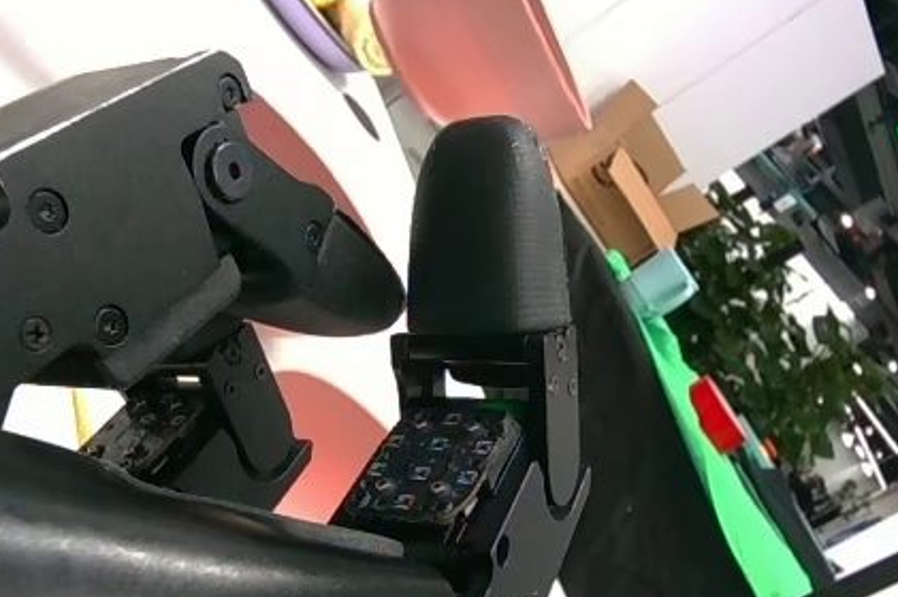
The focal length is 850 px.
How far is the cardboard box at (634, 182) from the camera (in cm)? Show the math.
True size ≈ 41.3 cm
Edges: (593, 118), (673, 244)
Size in the image = √((673 − 593)² + (244 − 118)²) = 149 px
Distance = focal length × true size ÷ size in the image = 850 × 41.3 ÷ 149 = 235.6 cm
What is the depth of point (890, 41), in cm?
435.3
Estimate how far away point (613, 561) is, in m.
0.96
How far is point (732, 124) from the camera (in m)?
2.54
